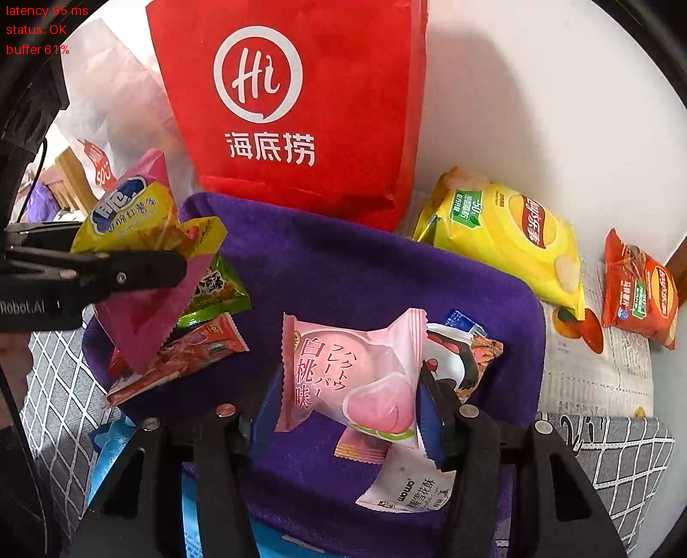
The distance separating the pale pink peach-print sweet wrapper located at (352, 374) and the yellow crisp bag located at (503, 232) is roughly 7.1 inches.
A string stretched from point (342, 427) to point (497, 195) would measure 9.2 inches.
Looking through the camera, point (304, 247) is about 8.9 inches away.
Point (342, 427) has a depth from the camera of 6.0 inches.
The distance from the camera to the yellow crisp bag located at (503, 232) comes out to 7.7 inches.
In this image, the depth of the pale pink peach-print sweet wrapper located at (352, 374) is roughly 3.9 inches.
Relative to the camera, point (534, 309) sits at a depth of 6.4 inches.
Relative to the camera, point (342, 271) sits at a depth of 8.5 inches.
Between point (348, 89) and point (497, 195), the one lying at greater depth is point (497, 195).
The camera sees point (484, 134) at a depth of 8.7 inches.
